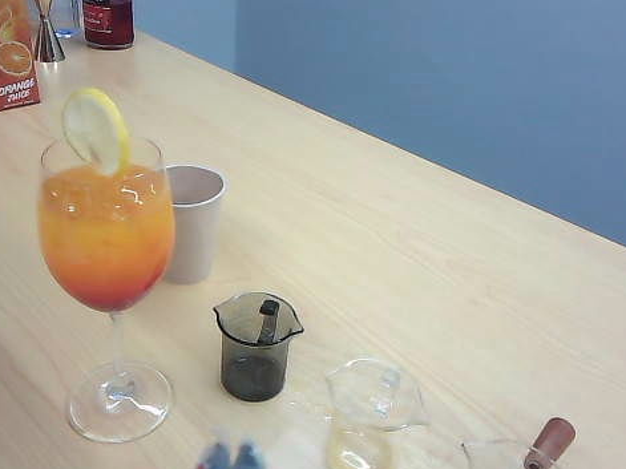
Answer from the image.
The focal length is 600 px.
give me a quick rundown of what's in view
A light wood table against a blue wall holds a stemmed glass with an orange-red drink and a lemon slice on the rim. Near it are a plain pale cup, a dark see-through pouring cup and some clear glassware. At the far end there's an orange juice carton, a metal jigger and a bottle of something dark red.
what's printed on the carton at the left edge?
It has a picture of a cut orange and the words "ORANGE JUICE".
which is nearer, the point at (176, 97) or the goblet at (106, 235)
The goblet at (106, 235) is nearer.
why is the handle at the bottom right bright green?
It isn't green, that handle is reddish brown.
